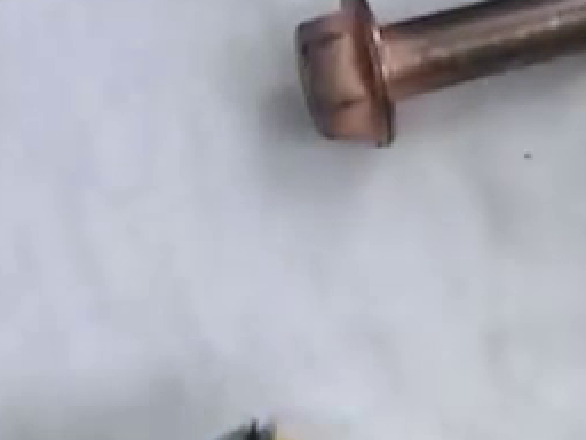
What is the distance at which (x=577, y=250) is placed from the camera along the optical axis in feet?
0.453

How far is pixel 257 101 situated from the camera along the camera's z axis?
0.476 ft

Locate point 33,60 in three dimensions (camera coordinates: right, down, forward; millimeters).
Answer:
(-36, -22, 149)

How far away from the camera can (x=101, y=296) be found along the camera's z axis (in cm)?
14.2

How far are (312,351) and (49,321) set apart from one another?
0.119 ft

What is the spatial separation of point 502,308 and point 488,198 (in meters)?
0.015

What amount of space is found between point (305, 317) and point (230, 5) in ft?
0.148

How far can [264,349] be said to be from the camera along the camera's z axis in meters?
0.139

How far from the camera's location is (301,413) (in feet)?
0.451

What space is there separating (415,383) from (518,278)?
20 millimetres

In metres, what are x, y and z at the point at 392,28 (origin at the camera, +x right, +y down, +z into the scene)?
(0.013, -0.024, 0.133)

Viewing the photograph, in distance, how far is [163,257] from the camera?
0.468 ft

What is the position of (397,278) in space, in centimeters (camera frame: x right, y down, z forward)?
(1.4, 0.8, 13.9)

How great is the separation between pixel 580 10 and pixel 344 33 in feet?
0.101

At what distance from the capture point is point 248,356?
0.457 feet

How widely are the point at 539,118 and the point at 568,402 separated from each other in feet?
0.127

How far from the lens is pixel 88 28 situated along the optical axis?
0.489 ft

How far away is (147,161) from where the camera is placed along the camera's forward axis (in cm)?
14.5
